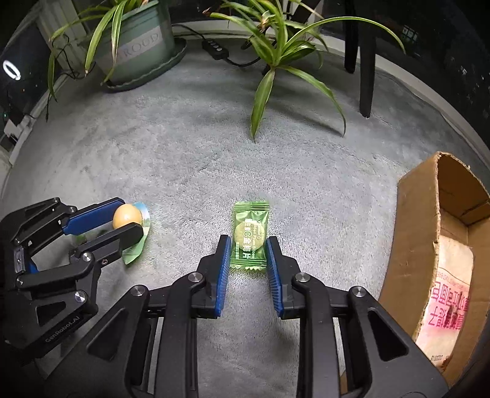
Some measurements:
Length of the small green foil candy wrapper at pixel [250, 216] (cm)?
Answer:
About 4.7 cm.
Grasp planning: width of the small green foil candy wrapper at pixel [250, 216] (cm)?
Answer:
2.2 cm
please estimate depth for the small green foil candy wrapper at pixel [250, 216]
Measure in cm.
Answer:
Approximately 13.0 cm.
